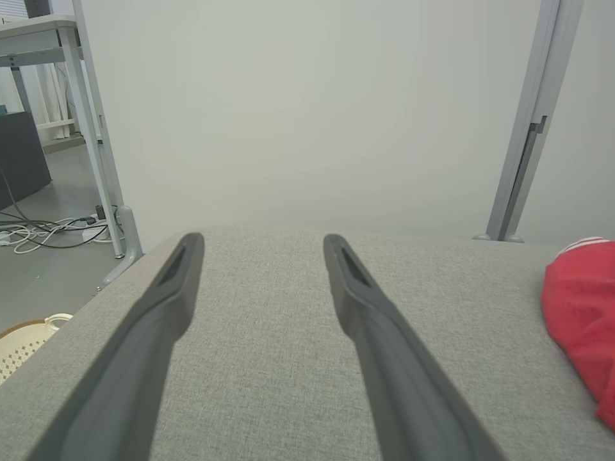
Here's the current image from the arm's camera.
> What's the distance to the spot at pixel (508, 409) from the camera position, in mm?
225
> How distant is the spot at pixel (576, 394) from the spot at pixel (565, 67), in mm?
608
> Is the gap between the camera and the spot at pixel (318, 177) smaller than 1000 millimetres?
Yes
> What distance separates the spot at pixel (576, 394) from the camera, in mm?
235
> Depth to the spot at pixel (318, 424), please. In mm, please.
214
> Between the spot at pixel (137, 57) and the spot at pixel (177, 438), which is nearer the lens?
spot at pixel (177, 438)
> Tell me if the spot at pixel (565, 67) is nearer to the camera than 1000 millimetres.
Yes
> Kindly provide the distance between the spot at pixel (177, 438) and the spot at pixel (318, 177). In mm, please.
612
